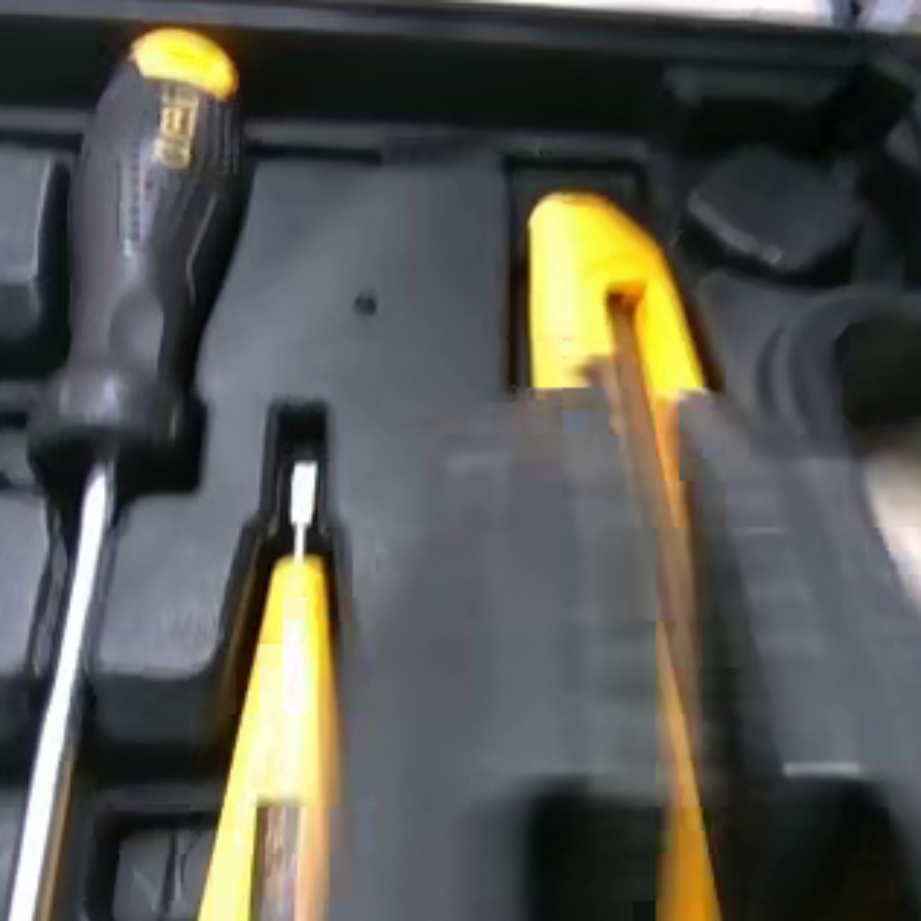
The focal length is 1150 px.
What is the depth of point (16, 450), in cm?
14.7
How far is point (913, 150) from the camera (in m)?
0.21
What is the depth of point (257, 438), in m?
0.14
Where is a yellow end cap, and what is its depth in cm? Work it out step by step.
Position in the image: (176, 56)
Opposite edges: (136, 45), (237, 74)
Span in pixels = sqrt((237 - 136)^2 + (74 - 45)^2) = 105 px
Real span ≈ 1.6 cm
Depth = focal length * real span / span in pixels = 1150 * 1.6 / 105 = 17.5 cm
